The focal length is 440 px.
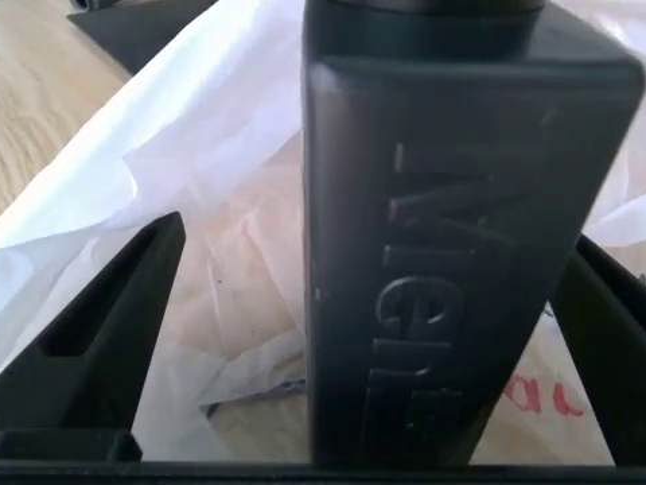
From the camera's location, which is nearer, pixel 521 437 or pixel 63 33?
pixel 521 437

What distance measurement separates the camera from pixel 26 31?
385 mm

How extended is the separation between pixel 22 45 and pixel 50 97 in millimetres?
131

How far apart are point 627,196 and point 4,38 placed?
46.0 cm

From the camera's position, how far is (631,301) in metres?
0.09

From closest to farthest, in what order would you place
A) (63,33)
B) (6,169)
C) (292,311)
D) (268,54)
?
(268,54), (292,311), (6,169), (63,33)

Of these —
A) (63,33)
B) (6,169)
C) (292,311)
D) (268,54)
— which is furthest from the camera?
(63,33)

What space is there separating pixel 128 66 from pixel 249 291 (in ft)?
0.80

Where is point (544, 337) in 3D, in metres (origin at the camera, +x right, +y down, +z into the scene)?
(0.067, 0.029, 0.131)

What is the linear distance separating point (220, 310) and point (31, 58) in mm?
317

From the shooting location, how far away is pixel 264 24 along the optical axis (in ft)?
0.32

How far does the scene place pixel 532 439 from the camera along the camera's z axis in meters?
0.11

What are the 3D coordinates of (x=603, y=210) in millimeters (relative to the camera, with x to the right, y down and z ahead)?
(110, -12, 171)

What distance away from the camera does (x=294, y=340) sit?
0.414 feet

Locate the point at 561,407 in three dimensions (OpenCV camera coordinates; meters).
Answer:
(0.062, 0.043, 0.113)

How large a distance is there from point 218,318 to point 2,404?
65 millimetres

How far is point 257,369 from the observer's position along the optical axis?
0.12m

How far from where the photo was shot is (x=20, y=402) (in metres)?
0.06

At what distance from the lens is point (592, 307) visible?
91mm

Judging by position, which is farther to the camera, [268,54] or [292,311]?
[292,311]

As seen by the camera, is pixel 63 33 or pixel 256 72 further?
pixel 63 33

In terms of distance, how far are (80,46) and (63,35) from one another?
41 mm

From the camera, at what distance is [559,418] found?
110mm
